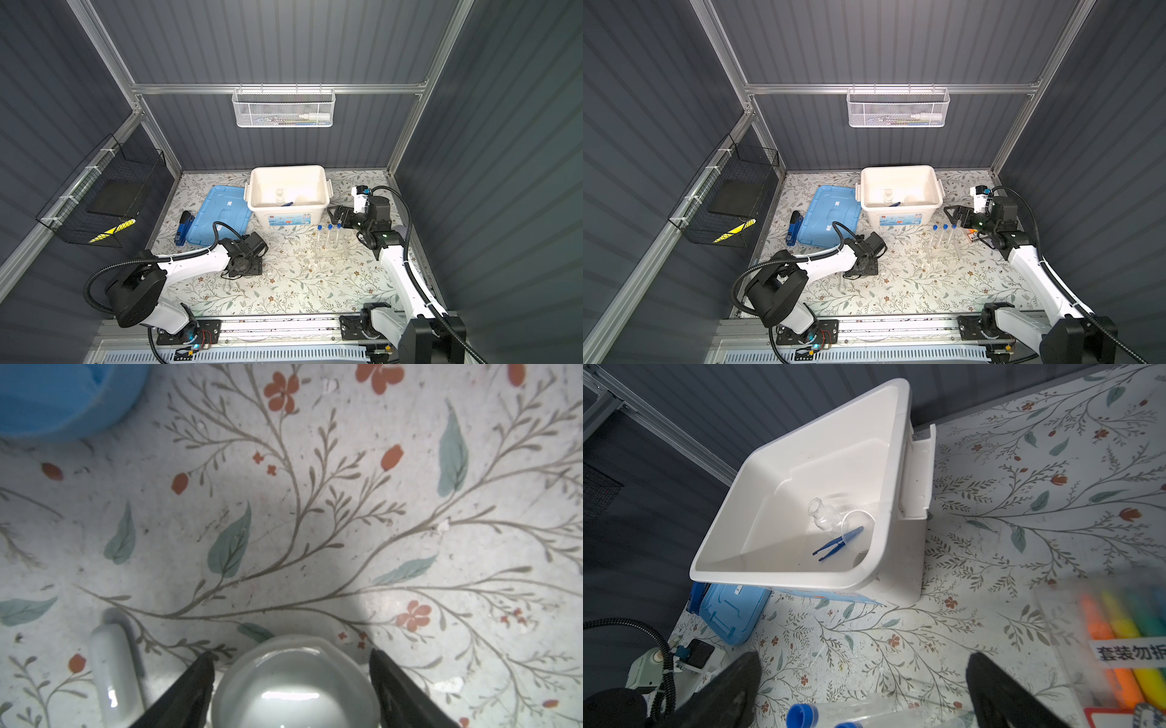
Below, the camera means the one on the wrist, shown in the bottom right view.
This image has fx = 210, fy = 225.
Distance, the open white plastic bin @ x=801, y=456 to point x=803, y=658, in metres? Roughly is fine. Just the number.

0.32

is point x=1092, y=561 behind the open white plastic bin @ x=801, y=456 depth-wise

No

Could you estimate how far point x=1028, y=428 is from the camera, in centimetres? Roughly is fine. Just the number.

33

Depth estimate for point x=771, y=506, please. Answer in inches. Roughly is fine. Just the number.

16

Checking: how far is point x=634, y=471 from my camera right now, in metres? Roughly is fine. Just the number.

0.57

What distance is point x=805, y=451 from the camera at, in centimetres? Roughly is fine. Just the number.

35

